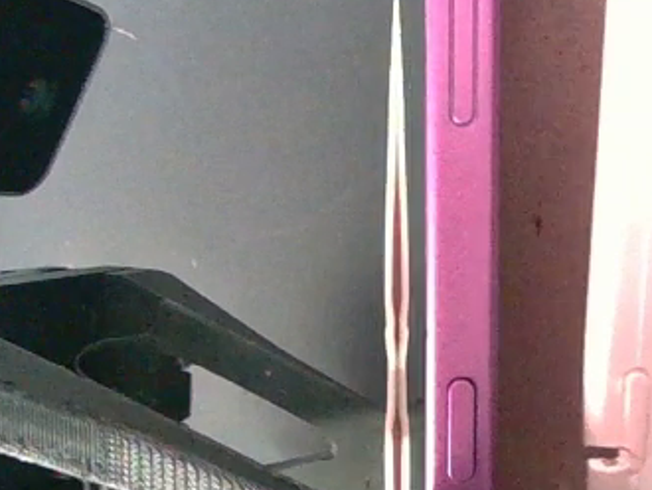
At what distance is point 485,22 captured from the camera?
0.259 ft

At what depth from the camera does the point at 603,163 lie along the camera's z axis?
0.09 m

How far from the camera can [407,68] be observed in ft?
0.54

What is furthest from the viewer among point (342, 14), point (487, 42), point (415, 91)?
point (342, 14)

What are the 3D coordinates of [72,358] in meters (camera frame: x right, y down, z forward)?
(-0.055, 0.025, 0.178)

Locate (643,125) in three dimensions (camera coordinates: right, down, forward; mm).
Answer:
(35, -13, 83)

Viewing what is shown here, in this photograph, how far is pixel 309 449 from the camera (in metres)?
0.21

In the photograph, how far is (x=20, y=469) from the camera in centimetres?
14.4

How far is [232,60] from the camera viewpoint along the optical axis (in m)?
0.24

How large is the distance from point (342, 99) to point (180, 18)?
0.11 metres

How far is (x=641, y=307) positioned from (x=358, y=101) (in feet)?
0.36

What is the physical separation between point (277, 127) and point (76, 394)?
110mm

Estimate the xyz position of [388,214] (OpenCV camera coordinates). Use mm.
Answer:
(14, -7, 171)

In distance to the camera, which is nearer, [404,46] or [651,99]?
[651,99]

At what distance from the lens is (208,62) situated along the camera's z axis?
0.834 ft

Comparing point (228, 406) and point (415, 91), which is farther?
point (228, 406)

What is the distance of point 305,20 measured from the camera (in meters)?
0.20

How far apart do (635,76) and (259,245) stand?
0.15 m

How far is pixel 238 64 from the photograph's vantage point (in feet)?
0.77

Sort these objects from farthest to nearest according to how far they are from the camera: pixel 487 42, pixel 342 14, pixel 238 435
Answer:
pixel 238 435
pixel 342 14
pixel 487 42

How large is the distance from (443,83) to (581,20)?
21 mm

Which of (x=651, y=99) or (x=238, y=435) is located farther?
(x=238, y=435)

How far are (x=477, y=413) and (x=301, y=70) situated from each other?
5.51 inches
